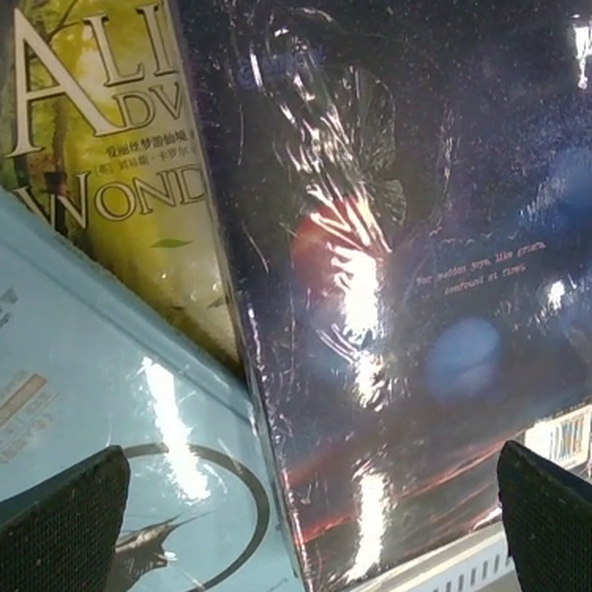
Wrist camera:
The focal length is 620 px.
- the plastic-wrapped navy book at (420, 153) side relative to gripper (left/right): Right
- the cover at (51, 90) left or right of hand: Left
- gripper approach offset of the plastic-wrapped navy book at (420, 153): 8.5 centimeters
